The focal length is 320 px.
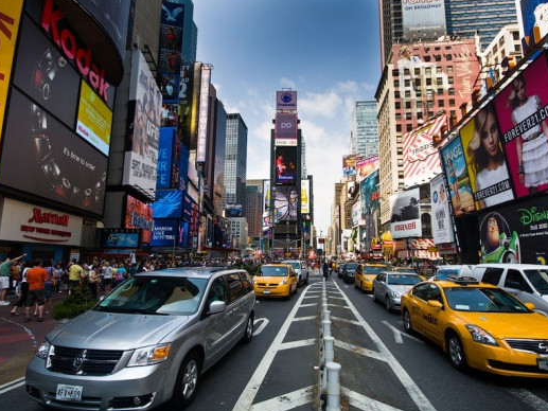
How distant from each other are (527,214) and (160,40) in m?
50.4

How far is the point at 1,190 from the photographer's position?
17654 millimetres

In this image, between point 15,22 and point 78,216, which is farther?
point 78,216

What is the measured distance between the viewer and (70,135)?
2371cm

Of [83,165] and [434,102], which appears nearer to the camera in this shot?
[83,165]

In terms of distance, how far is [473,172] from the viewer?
23456 millimetres

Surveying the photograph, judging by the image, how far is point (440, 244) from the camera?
36306 millimetres

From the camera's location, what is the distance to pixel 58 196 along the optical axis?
2228 cm

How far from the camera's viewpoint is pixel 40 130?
20.1 metres

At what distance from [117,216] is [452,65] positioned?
82.4 m

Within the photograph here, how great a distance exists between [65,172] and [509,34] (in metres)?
90.1

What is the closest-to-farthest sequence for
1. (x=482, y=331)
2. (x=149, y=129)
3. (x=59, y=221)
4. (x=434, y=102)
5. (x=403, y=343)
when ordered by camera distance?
(x=482, y=331)
(x=403, y=343)
(x=59, y=221)
(x=149, y=129)
(x=434, y=102)

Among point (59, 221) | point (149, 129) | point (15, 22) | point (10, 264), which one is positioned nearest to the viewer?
point (10, 264)

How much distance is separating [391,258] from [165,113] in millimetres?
53688

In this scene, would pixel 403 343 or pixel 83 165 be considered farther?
pixel 83 165

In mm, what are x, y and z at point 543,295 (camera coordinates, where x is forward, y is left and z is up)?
(7400, -6417, -2136)

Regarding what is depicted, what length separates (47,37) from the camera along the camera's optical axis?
67.4 ft

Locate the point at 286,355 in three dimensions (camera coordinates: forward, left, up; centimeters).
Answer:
(652, -27, -308)

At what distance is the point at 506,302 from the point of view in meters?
6.27

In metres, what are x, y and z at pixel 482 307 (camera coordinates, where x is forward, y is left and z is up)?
(6.15, -4.11, -2.01)

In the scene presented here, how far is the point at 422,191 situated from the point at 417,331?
192 feet

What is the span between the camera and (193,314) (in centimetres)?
476

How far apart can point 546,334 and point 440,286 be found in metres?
2.27
